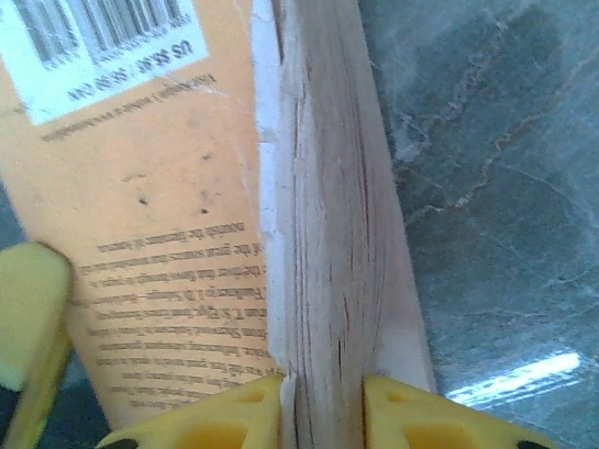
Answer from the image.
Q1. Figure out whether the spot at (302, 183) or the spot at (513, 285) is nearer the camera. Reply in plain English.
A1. Of the two, the spot at (513, 285) and the spot at (302, 183), the one nearest the camera is the spot at (302, 183).

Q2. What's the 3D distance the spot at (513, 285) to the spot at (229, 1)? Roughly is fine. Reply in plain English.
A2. The vector from the spot at (513, 285) to the spot at (229, 1) has a length of 9 centimetres.

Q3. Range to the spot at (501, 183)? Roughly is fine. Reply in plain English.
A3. From the viewpoint of this photo, the spot at (501, 183) is 10 centimetres away.

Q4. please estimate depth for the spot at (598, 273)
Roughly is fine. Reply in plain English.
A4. From the look of it, the spot at (598, 273) is 9 centimetres from the camera.

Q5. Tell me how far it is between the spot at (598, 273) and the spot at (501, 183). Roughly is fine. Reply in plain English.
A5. The spot at (598, 273) and the spot at (501, 183) are 3 centimetres apart.

